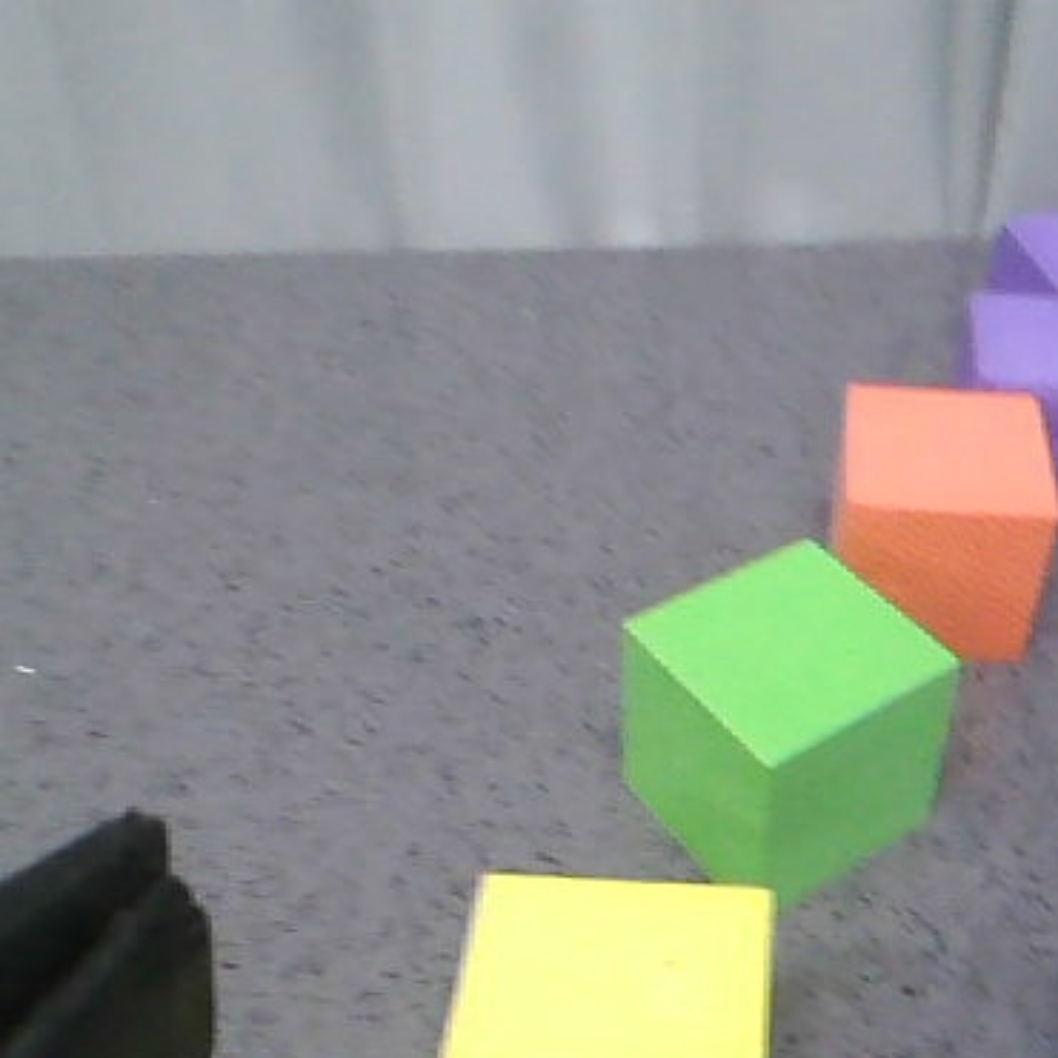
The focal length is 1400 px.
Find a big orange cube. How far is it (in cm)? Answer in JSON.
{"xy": [945, 501], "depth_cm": 39.1}
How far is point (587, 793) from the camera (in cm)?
38.7
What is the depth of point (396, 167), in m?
0.597
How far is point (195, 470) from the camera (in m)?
0.490
